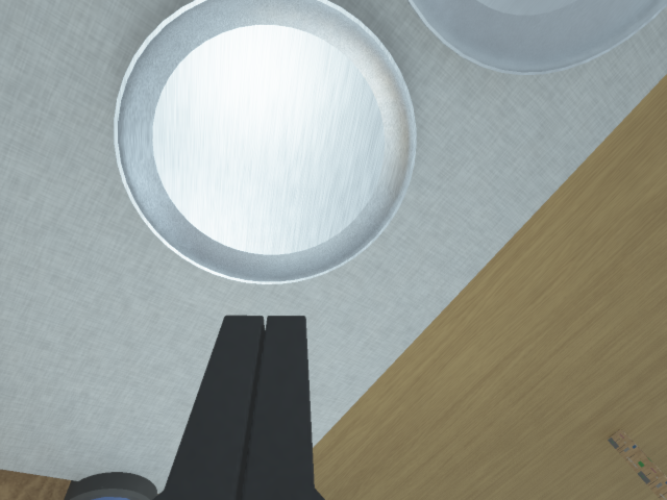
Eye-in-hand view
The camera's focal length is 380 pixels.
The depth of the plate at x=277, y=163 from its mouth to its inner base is 15 mm.
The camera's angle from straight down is 32 degrees.
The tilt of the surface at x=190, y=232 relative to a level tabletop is 34 degrees.
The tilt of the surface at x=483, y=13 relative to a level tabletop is 15 degrees.
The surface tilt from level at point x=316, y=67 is 0 degrees.
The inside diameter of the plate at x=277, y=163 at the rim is 188 mm.
